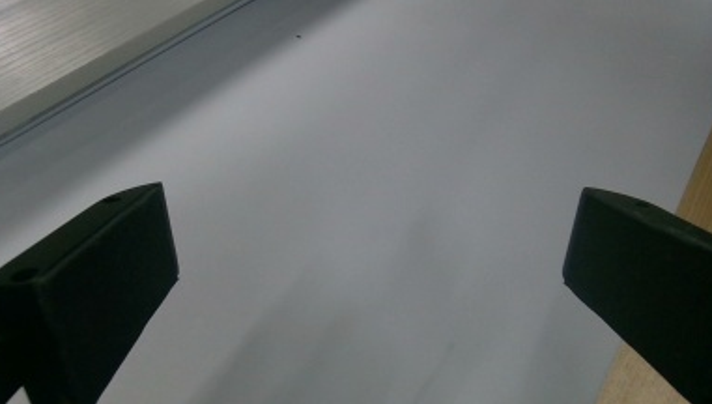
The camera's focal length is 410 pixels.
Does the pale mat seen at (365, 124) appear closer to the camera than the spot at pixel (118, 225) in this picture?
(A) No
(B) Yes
A
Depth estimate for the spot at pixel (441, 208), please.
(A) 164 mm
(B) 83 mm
A
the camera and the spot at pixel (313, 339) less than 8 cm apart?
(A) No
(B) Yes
A
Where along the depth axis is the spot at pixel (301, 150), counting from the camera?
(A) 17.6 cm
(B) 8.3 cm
A
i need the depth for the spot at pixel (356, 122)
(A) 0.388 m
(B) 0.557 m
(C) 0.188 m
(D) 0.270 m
C
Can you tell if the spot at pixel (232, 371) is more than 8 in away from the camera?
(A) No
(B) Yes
A
